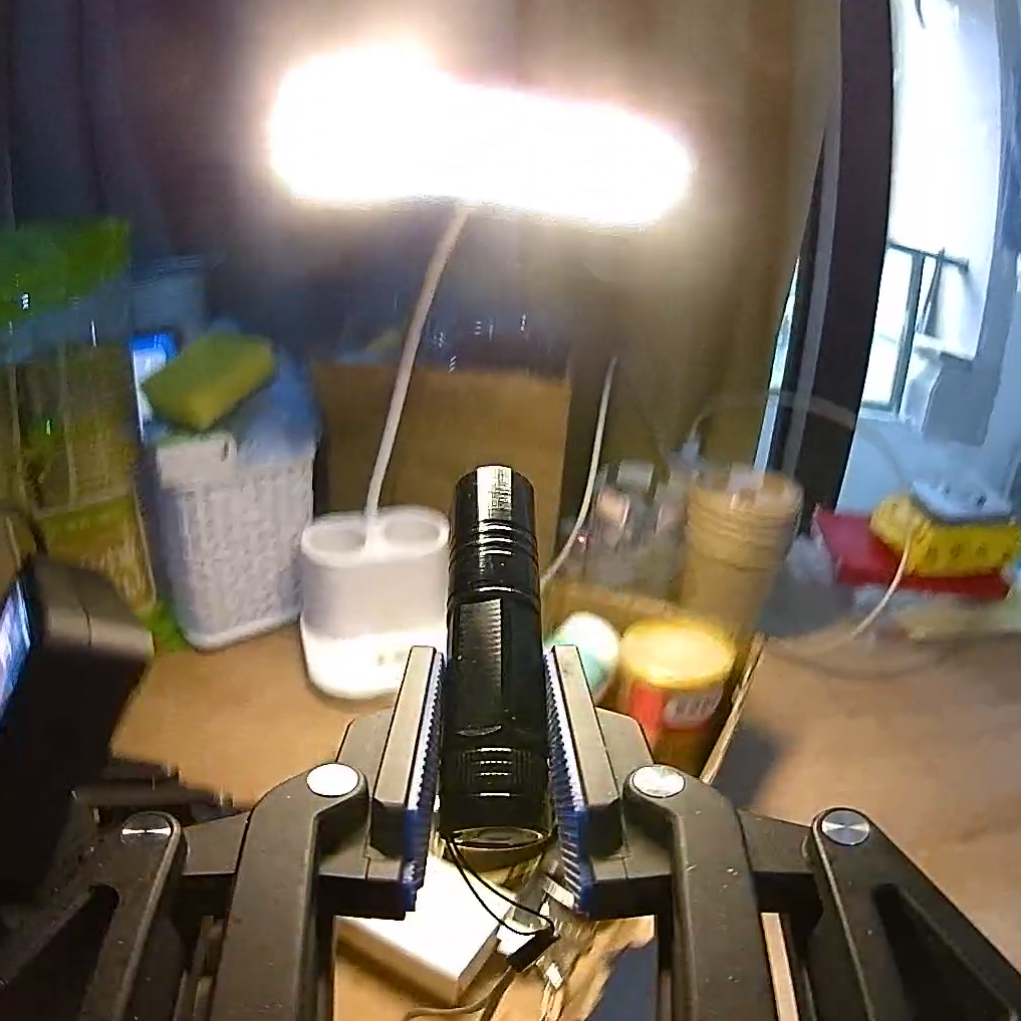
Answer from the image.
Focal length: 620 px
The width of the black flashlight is 1.8 cm.
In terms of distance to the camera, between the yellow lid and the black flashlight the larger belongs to the yellow lid.
